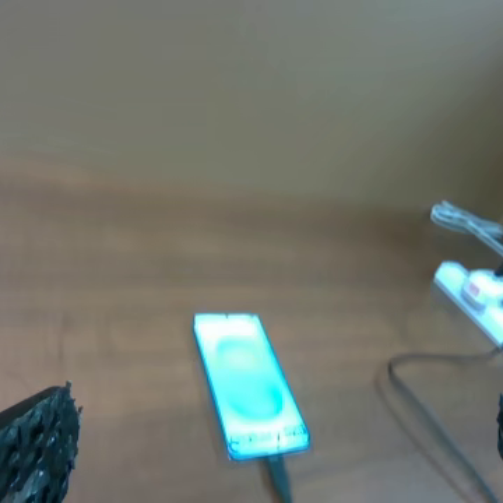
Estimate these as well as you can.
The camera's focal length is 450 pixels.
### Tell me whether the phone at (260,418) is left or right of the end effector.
left

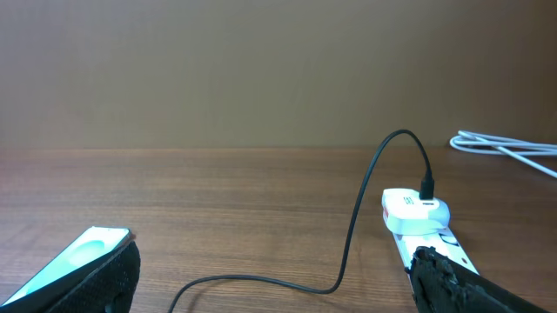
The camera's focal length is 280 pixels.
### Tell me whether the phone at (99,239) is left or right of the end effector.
left

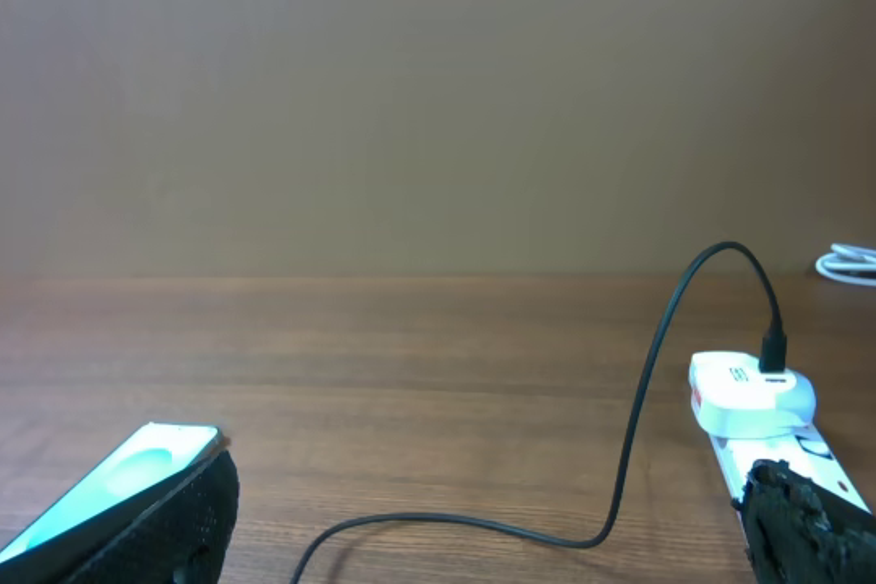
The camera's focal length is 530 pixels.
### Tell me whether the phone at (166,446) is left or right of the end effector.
left

